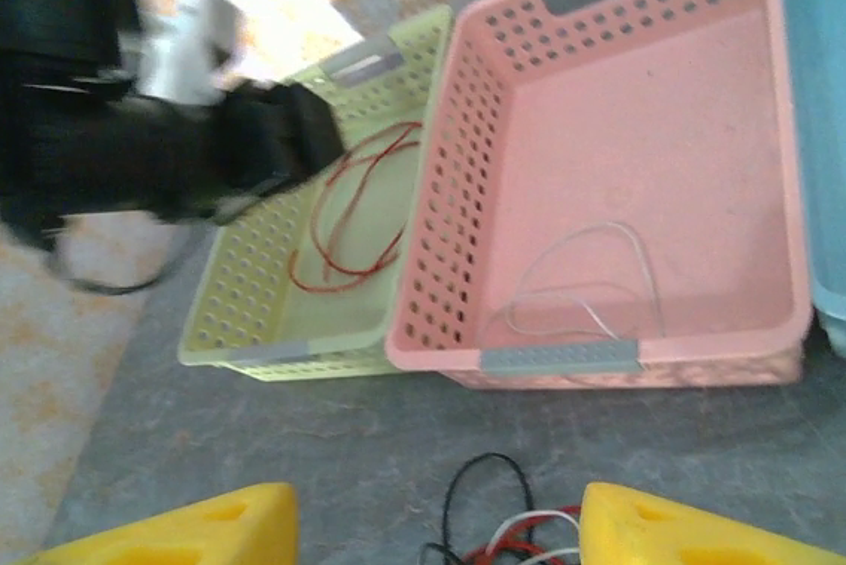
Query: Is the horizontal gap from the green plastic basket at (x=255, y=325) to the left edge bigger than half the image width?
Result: no
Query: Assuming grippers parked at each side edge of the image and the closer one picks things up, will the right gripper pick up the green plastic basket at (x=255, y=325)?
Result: no
